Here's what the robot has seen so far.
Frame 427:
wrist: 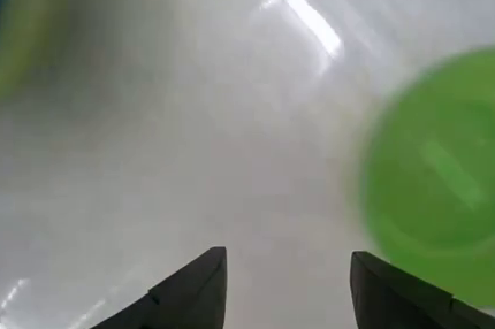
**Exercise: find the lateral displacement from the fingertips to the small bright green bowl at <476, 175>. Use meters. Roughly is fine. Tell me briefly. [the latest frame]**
Roughly 0.11 m to the right.

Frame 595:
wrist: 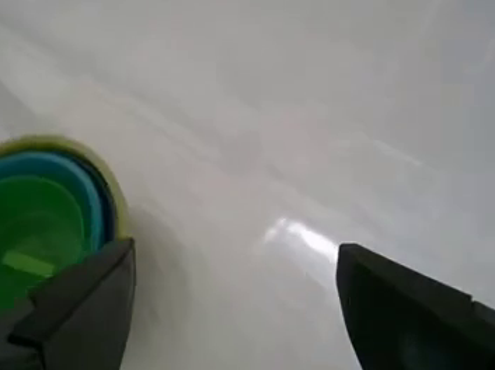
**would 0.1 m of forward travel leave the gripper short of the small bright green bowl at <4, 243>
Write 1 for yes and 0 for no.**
1

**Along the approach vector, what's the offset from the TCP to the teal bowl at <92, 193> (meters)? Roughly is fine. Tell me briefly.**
Around 0.20 m to go.

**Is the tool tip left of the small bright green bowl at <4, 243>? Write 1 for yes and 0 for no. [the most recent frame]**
0

